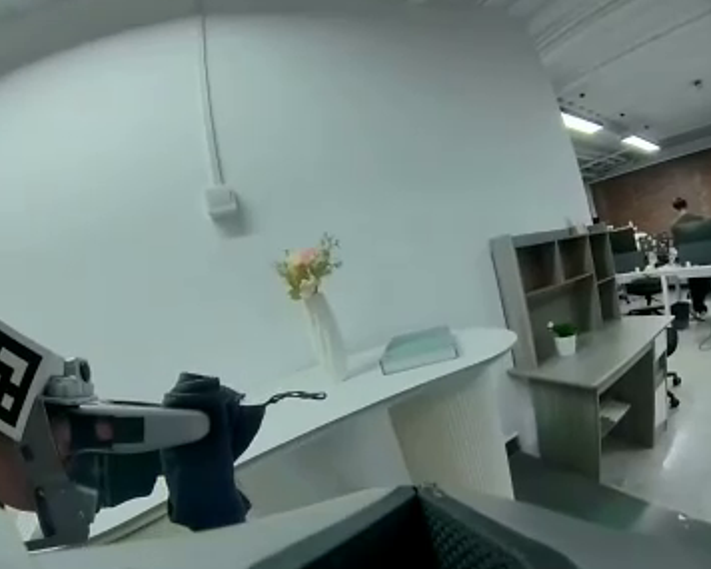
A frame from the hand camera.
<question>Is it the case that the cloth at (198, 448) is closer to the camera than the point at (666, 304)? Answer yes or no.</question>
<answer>yes</answer>
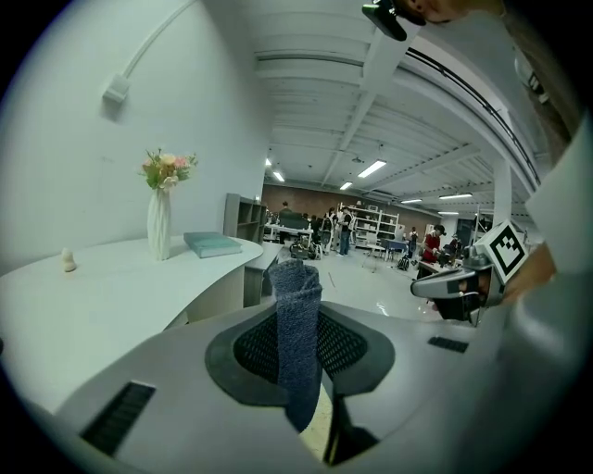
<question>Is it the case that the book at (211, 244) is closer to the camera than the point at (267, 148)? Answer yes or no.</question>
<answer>yes</answer>
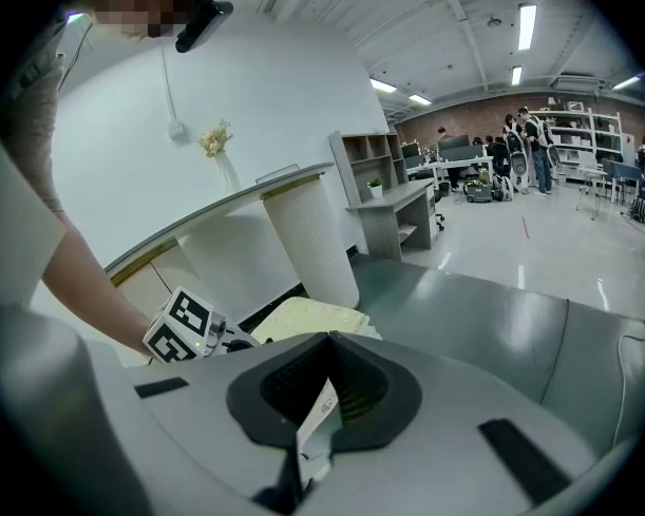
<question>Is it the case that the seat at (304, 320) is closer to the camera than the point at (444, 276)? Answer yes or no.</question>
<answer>yes</answer>
